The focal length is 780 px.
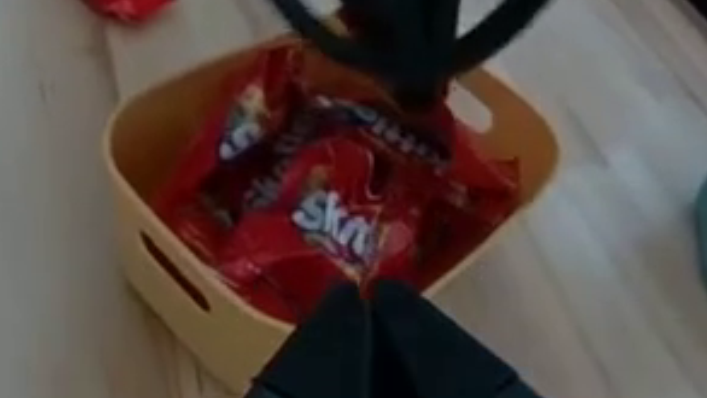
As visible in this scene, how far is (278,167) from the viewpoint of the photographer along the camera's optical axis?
253 mm

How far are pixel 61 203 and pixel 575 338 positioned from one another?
0.659 feet

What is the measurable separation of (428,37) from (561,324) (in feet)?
0.440

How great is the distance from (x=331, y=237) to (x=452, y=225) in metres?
0.051

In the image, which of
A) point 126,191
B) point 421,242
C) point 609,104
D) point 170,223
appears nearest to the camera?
point 126,191

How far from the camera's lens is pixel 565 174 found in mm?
379

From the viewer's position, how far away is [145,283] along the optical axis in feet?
0.807

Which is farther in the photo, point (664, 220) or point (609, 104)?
point (609, 104)

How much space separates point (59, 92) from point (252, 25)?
0.108 m

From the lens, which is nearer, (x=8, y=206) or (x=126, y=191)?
(x=126, y=191)

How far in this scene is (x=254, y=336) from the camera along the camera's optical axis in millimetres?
213

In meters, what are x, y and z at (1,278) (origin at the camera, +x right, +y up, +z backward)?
(-0.118, -0.027, -0.254)

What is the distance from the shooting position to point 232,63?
26.5cm

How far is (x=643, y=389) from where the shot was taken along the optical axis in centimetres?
30.6

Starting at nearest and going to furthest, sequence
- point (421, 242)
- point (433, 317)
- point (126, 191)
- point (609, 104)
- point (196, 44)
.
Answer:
point (433, 317) → point (126, 191) → point (421, 242) → point (196, 44) → point (609, 104)

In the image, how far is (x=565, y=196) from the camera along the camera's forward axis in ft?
1.208

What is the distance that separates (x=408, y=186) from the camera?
0.876 feet

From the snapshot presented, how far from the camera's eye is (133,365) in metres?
0.249

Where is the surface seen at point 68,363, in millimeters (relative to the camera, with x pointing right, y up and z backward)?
(-90, -52, -242)

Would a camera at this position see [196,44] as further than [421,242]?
Yes

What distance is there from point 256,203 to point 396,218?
0.154ft

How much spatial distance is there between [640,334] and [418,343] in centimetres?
26.5

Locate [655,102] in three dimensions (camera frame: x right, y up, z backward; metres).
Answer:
(0.163, 0.053, -0.445)
